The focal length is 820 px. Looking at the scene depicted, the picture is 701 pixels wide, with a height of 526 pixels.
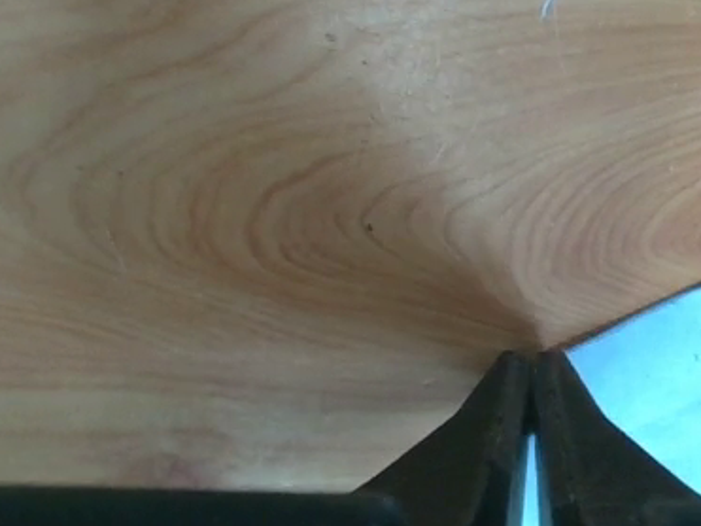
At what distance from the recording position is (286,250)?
0.126 metres

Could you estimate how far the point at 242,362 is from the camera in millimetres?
134

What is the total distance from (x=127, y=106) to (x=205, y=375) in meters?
0.044

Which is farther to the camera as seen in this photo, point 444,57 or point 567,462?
point 444,57

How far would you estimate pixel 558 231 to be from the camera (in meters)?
0.136

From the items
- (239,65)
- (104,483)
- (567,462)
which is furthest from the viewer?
(104,483)

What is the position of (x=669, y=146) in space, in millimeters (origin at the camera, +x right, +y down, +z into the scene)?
(55, -20, 133)

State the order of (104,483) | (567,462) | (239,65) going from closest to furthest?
1. (567,462)
2. (239,65)
3. (104,483)

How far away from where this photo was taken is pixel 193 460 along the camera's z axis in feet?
0.461

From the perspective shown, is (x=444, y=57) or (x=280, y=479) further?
(x=280, y=479)

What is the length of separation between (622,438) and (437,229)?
0.048m

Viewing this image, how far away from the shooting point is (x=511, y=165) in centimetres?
12.8

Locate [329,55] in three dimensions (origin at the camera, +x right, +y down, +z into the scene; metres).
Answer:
(-0.002, -0.028, 0.113)

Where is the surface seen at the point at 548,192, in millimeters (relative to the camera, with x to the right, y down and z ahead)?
(33, -12, 132)

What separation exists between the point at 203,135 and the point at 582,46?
0.057 meters

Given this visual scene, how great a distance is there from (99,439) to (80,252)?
0.032 meters

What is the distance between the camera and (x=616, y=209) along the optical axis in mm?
137

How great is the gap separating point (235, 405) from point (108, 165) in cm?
4.4

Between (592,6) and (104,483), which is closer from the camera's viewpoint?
(592,6)

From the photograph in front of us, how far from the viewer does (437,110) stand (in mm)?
120

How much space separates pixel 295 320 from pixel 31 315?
0.036m

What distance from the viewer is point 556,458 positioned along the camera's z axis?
9.1cm

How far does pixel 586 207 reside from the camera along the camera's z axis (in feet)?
0.444
